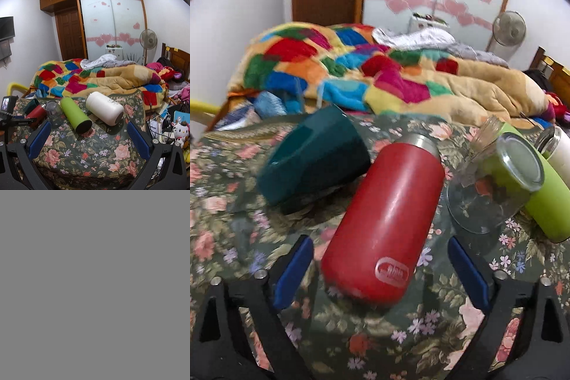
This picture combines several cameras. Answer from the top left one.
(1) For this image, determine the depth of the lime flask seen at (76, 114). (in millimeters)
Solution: The camera is 303 mm from the lime flask seen at (76, 114).
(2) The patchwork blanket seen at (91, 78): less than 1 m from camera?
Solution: Yes
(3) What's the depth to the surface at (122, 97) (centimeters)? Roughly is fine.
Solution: Close to 53 cm.
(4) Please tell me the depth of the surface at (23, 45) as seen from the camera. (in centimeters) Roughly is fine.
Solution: Depth: 113 cm.
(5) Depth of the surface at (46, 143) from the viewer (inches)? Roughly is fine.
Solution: Approximately 11 in.
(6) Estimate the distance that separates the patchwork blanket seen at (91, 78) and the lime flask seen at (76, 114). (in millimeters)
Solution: My estimate is 518 mm.
